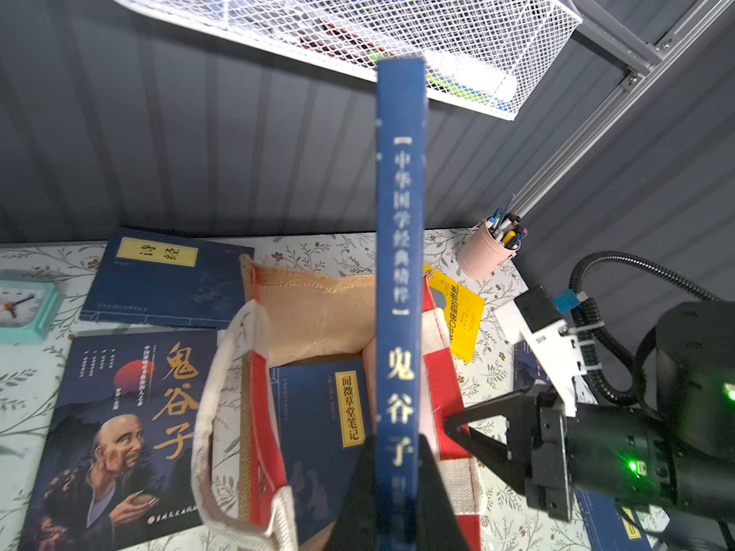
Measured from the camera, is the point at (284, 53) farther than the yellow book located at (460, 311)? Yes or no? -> no
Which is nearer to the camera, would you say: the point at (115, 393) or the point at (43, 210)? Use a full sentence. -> Comparing the point at (115, 393) and the point at (43, 210), the smaller distance from the camera belongs to the point at (115, 393).
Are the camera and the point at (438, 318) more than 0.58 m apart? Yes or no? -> no
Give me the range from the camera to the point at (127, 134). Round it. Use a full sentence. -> The scene depth at the point at (127, 134) is 0.38 m.
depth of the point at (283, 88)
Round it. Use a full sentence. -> The point at (283, 88) is at a depth of 0.39 m.
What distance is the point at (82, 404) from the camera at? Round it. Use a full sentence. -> The depth of the point at (82, 404) is 0.36 m.
